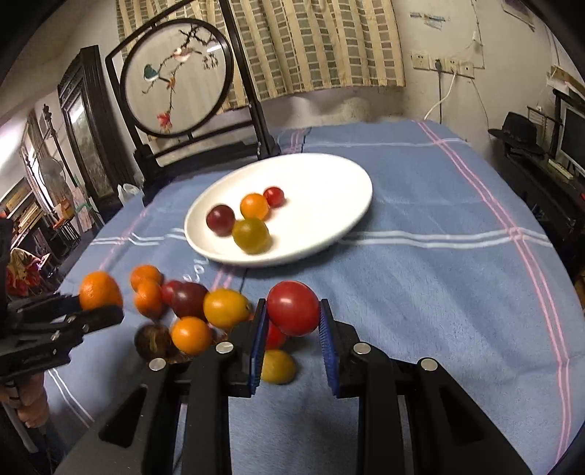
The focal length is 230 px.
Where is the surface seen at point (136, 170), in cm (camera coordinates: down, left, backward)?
(-60.7, 121.4, -135.0)

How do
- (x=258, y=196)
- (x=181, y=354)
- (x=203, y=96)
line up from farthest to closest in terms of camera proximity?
(x=203, y=96), (x=258, y=196), (x=181, y=354)

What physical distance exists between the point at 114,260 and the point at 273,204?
0.32 meters

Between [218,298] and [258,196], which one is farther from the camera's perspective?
[258,196]

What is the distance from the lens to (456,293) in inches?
6.39

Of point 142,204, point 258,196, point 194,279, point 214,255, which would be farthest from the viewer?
point 142,204

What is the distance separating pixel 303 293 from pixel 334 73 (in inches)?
41.07

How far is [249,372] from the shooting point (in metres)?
0.07

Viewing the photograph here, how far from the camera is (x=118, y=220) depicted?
18.42 inches

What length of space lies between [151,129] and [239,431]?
0.60 metres

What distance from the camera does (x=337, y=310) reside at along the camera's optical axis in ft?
0.61

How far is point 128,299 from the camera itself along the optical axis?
0.819ft

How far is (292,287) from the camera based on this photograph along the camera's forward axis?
4.45 inches

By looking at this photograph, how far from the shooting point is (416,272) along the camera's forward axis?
192mm

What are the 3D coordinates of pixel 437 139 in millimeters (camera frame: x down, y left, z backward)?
(-250, -328, -395)

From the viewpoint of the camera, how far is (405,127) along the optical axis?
48.9 centimetres

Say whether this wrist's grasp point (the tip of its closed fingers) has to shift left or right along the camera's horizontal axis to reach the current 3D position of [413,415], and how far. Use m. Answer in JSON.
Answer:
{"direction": "right", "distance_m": 0.038}

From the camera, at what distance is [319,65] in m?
0.72

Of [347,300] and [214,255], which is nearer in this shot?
[347,300]

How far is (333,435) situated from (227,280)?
0.19m

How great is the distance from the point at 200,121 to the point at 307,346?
0.48 m

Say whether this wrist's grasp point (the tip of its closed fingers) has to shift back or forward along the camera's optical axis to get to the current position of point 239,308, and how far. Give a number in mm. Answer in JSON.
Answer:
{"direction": "forward", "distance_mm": 52}

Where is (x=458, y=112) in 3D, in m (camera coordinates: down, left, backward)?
(-0.668, -0.809, -0.728)

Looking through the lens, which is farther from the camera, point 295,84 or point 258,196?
point 295,84

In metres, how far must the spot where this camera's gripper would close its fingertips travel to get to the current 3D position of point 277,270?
0.11

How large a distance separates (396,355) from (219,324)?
0.15 m

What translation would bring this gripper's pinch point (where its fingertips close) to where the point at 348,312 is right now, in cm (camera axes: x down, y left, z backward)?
(1.8, -4.6, -5.3)
